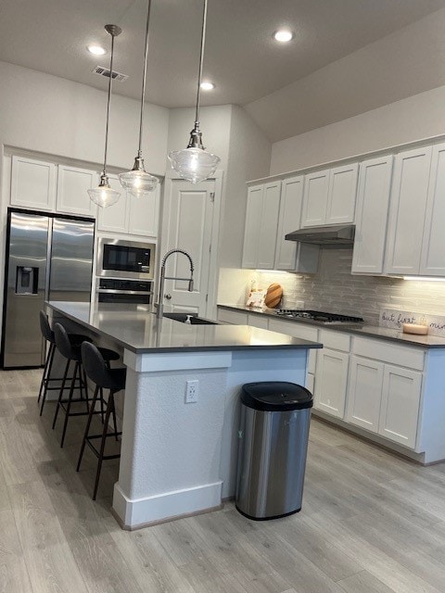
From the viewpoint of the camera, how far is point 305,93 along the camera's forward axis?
15.3 ft

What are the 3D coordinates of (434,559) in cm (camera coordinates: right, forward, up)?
(101, 212, -126)

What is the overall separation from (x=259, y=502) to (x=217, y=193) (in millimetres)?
3860

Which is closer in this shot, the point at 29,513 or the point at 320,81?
the point at 29,513

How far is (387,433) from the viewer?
338cm

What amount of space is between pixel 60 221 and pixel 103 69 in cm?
170

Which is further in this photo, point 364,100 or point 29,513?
point 364,100

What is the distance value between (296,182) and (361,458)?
2.91m

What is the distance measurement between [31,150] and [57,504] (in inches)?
157

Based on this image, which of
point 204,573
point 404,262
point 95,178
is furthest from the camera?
point 95,178

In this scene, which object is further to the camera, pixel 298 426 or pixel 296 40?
pixel 296 40

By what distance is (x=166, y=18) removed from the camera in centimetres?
361

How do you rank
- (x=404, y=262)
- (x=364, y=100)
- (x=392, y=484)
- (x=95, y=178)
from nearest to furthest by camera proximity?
(x=392, y=484) < (x=404, y=262) < (x=364, y=100) < (x=95, y=178)

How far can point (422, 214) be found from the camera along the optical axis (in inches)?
138

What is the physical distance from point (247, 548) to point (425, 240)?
8.55 ft

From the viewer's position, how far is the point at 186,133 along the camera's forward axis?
5.57m

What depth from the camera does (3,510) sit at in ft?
7.35

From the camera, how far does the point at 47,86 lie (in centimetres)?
496

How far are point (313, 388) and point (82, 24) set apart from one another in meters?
3.82

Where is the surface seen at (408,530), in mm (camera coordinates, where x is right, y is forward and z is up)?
(992, 2357, -1250)

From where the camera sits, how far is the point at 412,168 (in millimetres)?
3596

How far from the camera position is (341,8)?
326 cm

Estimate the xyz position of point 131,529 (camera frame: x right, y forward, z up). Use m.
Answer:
(-0.45, 2.16, -1.14)
